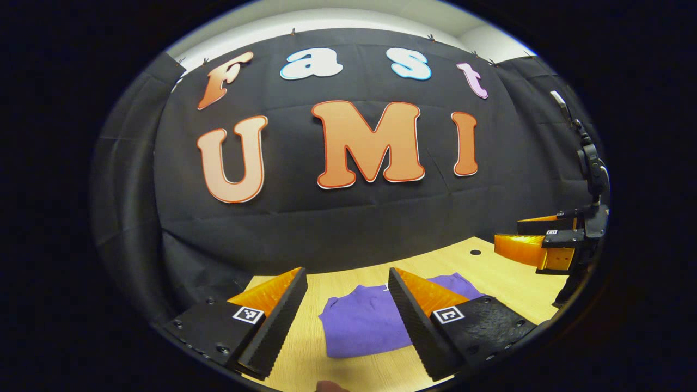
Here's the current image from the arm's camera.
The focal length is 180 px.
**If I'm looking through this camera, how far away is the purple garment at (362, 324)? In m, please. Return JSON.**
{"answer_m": 0.349}

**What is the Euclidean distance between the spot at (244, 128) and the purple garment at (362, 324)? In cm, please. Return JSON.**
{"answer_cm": 79.6}

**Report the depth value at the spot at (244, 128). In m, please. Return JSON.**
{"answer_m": 0.494}

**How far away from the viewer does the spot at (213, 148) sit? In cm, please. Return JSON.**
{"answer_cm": 49.0}

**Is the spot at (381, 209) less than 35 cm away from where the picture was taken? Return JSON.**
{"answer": false}

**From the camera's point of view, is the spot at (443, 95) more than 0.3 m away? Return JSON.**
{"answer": true}

